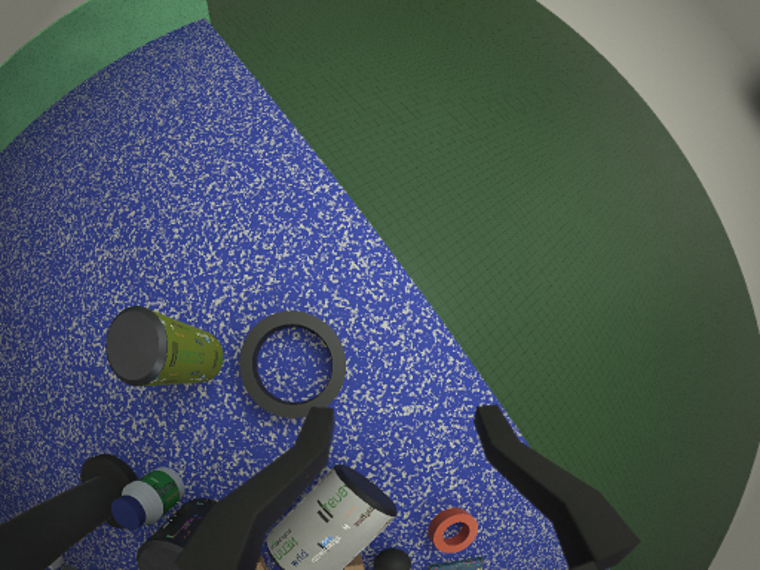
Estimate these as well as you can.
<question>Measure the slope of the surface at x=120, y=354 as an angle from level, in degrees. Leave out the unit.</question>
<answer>0</answer>
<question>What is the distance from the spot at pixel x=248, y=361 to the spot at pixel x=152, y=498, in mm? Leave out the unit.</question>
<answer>165</answer>
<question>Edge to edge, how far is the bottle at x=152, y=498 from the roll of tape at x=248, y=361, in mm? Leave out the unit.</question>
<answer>133</answer>
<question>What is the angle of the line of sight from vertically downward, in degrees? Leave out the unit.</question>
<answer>19</answer>
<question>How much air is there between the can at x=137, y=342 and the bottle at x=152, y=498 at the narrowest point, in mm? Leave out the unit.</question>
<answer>106</answer>
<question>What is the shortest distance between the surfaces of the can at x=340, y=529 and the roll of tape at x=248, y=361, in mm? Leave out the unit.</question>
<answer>52</answer>
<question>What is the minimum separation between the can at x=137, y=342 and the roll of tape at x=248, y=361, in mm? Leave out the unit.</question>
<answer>22</answer>
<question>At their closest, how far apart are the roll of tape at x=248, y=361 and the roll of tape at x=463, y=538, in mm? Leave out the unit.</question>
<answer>179</answer>
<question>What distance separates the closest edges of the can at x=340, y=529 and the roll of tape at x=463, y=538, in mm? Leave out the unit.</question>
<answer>64</answer>
